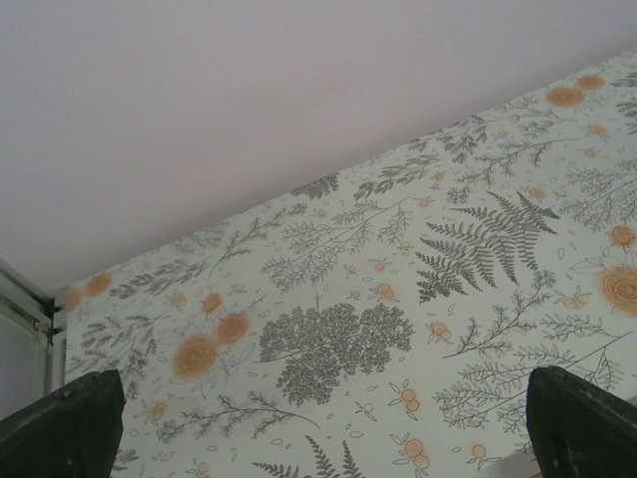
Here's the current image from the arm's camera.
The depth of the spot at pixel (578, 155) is forty-four centimetres.
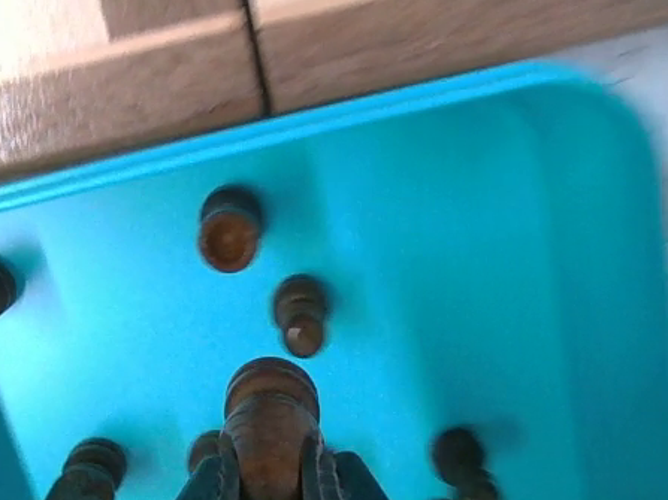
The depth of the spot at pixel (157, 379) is seventeen centimetres.
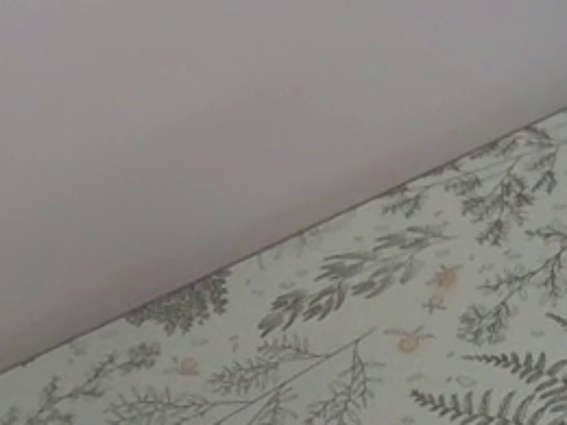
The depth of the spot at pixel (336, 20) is forty-six centimetres.
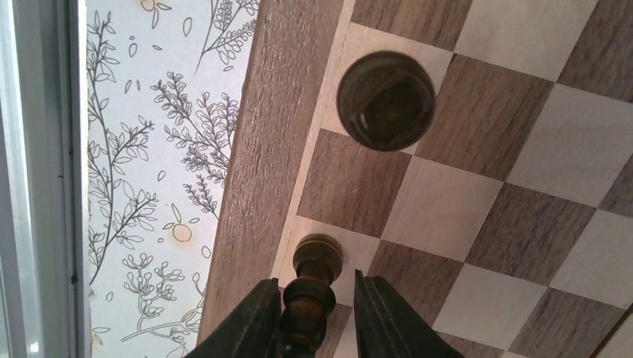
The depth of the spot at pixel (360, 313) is nine centimetres.
